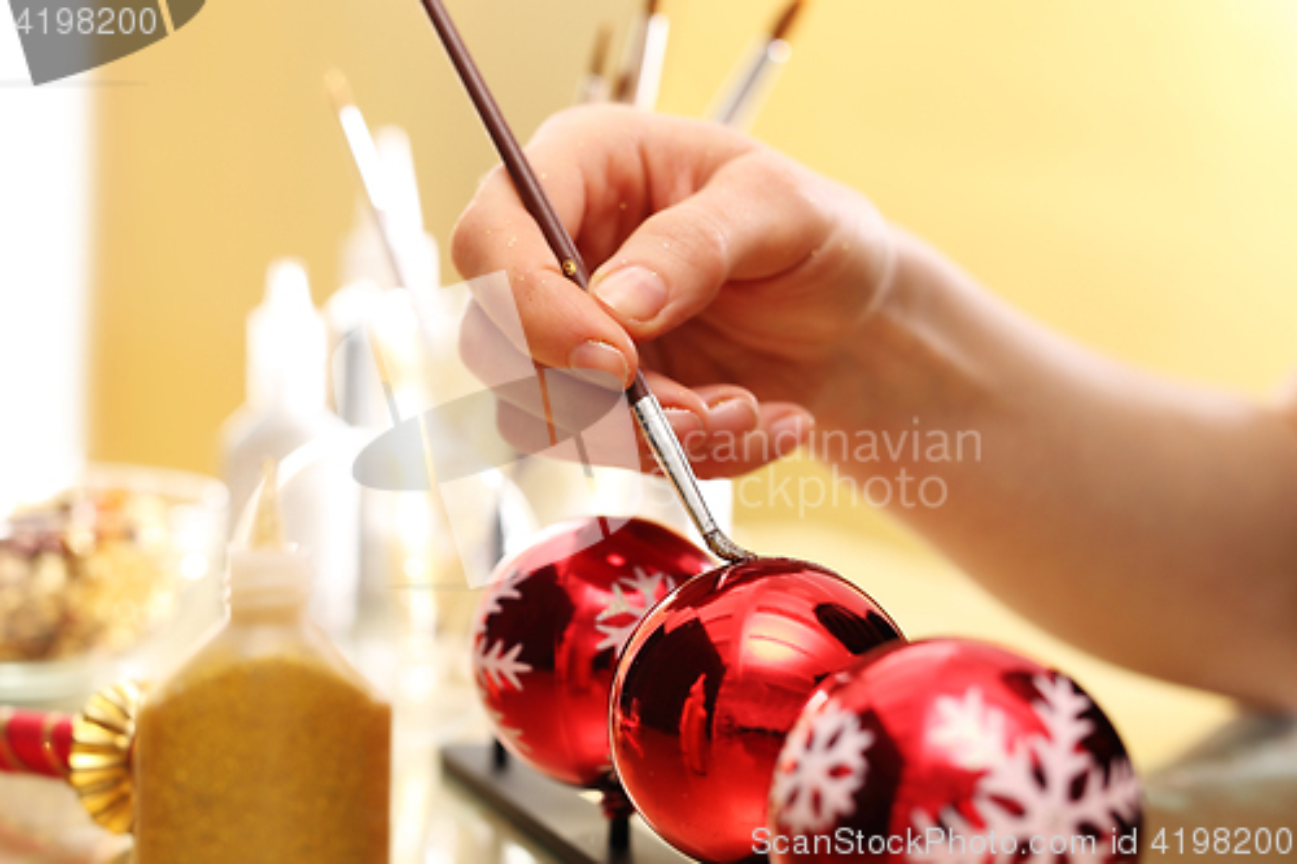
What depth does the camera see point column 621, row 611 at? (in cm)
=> Point column 621, row 611 lies at roughly 36.4 cm from the camera.
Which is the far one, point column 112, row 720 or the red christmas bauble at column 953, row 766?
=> When point column 112, row 720 and the red christmas bauble at column 953, row 766 are compared by camera distance, the farther is point column 112, row 720.
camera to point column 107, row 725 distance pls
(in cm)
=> In this image, the depth of point column 107, row 725 is roughly 38.3 cm.
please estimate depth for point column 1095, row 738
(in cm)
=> Point column 1095, row 738 is at a depth of 27.6 cm.
